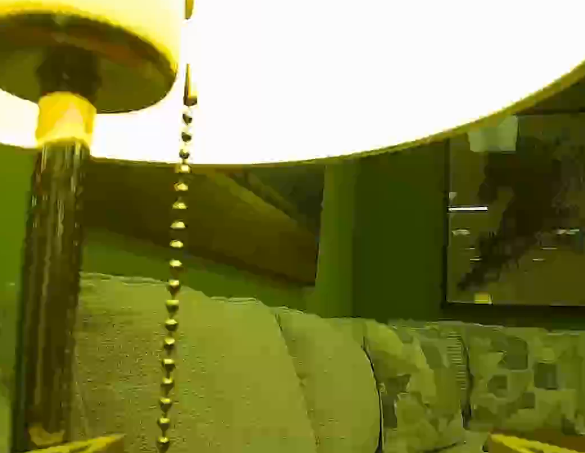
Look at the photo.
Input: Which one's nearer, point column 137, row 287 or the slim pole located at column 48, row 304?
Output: the slim pole located at column 48, row 304
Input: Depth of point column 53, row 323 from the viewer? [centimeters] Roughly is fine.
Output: 11 centimeters
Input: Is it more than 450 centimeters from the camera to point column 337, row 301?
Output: no
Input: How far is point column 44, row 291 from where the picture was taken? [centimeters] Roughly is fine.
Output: 11 centimeters
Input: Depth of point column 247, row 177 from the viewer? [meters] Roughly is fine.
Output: 1.61 meters
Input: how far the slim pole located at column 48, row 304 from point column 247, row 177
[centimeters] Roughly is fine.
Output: 151 centimeters
